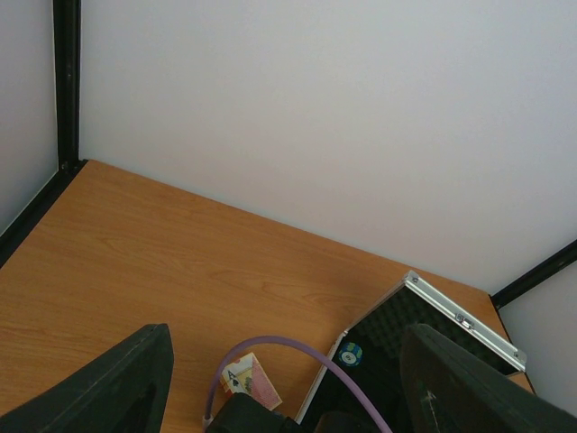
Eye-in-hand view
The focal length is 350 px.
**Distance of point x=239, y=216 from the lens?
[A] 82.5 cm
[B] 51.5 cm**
[A]

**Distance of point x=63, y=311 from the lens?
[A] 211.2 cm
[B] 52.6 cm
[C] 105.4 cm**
[B]

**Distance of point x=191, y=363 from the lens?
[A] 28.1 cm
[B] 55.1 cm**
[B]

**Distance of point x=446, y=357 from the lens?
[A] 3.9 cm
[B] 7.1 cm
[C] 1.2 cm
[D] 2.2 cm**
[B]

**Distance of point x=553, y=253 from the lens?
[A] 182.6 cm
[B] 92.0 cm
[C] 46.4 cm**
[B]

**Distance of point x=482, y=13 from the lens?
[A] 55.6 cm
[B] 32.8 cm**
[A]

